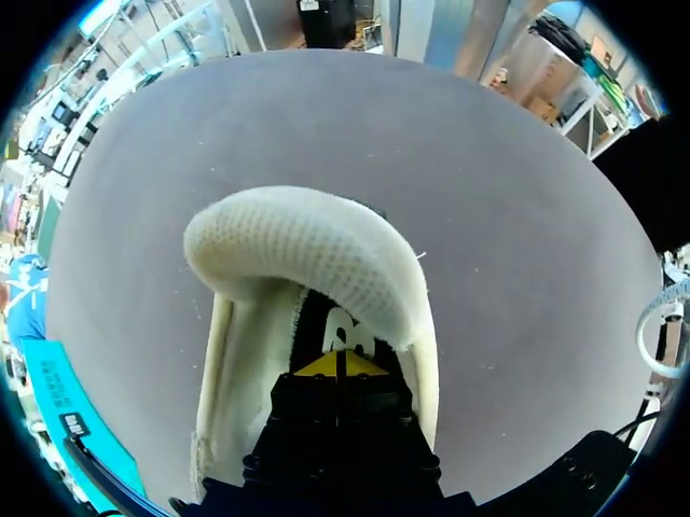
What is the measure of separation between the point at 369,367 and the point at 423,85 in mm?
260

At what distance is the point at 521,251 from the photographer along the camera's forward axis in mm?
140

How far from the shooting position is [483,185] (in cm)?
15.1

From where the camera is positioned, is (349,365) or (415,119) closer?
(349,365)

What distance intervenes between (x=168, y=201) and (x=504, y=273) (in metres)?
0.301

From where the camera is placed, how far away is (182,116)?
0.647ft

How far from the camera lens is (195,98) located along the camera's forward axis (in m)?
0.203

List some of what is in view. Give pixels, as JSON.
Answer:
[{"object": "black insole", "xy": [320, 319]}]

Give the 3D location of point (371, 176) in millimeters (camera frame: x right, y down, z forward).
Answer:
(21, -64, 158)

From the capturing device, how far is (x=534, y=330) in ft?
0.418

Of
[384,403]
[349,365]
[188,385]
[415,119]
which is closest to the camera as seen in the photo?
[384,403]

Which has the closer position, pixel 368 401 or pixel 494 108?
pixel 368 401

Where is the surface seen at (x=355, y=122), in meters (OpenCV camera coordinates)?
(0.011, -0.122, 0.169)

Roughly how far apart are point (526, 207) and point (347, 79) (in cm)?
21.5

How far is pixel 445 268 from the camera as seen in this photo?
0.142m

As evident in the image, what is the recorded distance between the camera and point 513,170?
152 mm

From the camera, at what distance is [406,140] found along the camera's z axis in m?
0.162

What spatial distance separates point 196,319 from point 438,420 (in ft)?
0.642
